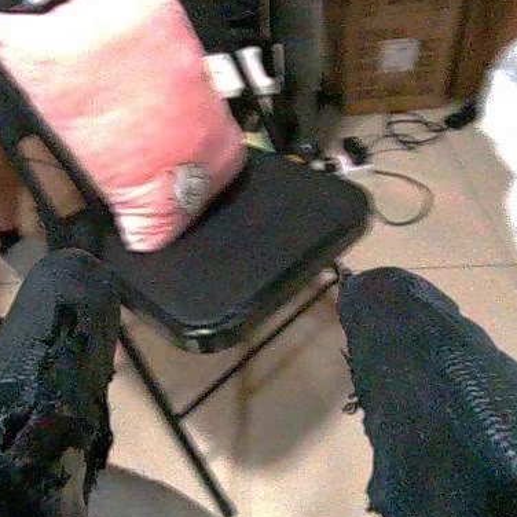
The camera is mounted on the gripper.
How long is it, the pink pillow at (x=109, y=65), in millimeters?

320 mm

